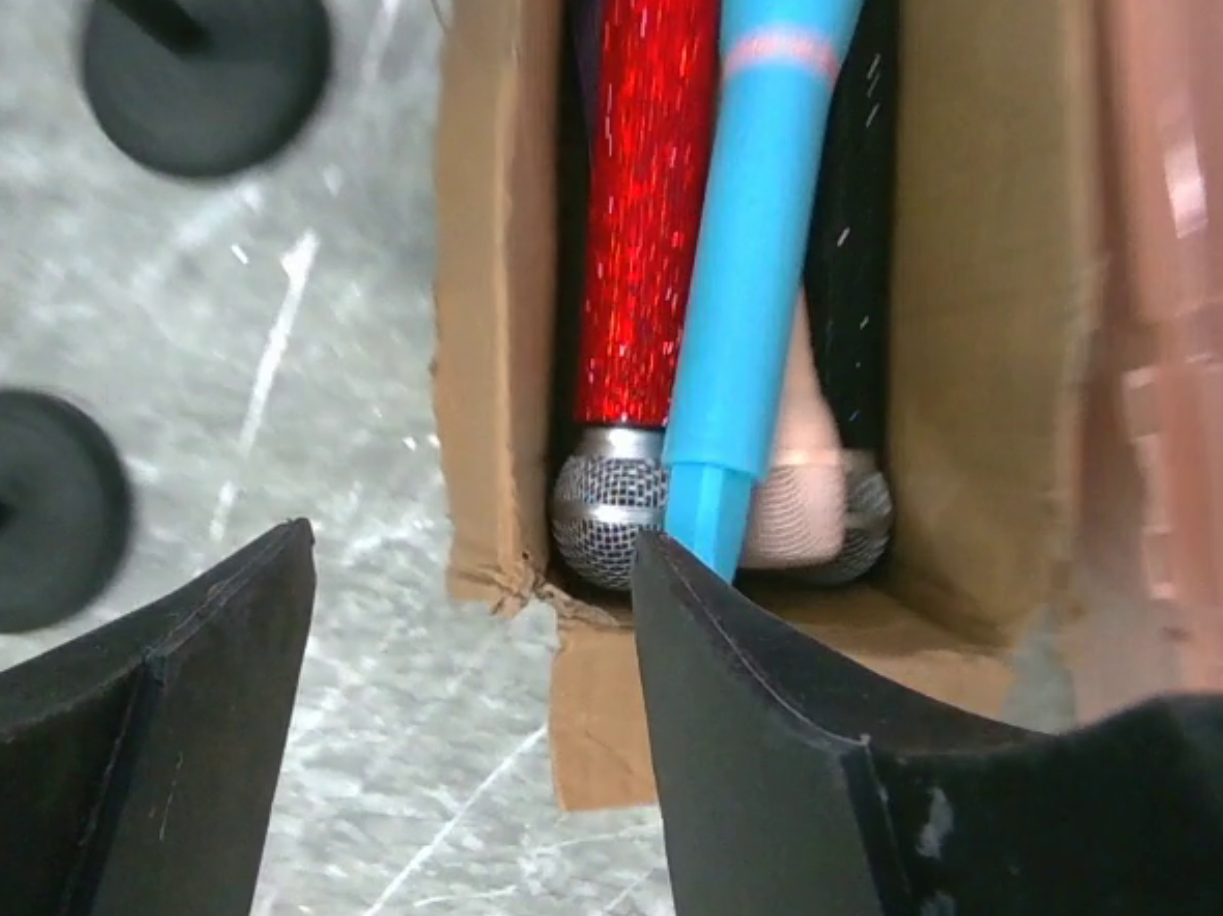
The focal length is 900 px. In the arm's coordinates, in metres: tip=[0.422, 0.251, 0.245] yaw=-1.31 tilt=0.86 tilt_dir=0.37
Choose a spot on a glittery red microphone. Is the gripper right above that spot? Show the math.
Glittery red microphone: at (637, 183)
Where the gripper would land: (535, 492)
Error right in the picture ≈ 0.029 m
Error up in the picture ≈ 0.098 m
Picture right, in the arm's axes = (cos(yaw), sin(yaw)) = (cos(-1.31), sin(-1.31)) = (0.258, -0.966)
Picture up, in the arm's axes = (-sin(yaw), cos(yaw)) = (0.966, 0.258)
Move = error right * picture right + error up * picture up = 0.029 * (0.258, -0.966) + 0.098 * (0.966, 0.258) = (0.102, -0.003) m
Goal = tip + move = (0.422, 0.251) + (0.102, -0.003) = (0.524, 0.248) m
Distance to move = sqrt(0.102^2 + (-0.003)^2) = 0.102 m
Lined up (within 0.02 m)? 0.102 >= 0.02, so no
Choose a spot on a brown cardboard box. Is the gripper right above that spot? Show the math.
Brown cardboard box: at (996, 199)
Where the gripper would land: (535, 492)
Error right in the picture ≈ 0.135 m
Error up in the picture ≈ 0.087 m
Picture right, in the arm's axes = (cos(yaw), sin(yaw)) = (cos(-1.31), sin(-1.31)) = (0.258, -0.966)
Picture up, in the arm's axes = (-sin(yaw), cos(yaw)) = (0.966, 0.258)
Move = error right * picture right + error up * picture up = 0.135 * (0.258, -0.966) + 0.087 * (0.966, 0.258) = (0.119, -0.108) m
Goal = tip + move = (0.422, 0.251) + (0.119, -0.108) = (0.541, 0.143) m
Distance to move = sqrt(0.119^2 + (-0.108)^2) = 0.161 m
Lined up (within 0.02 m)? 0.161 >= 0.02, so no
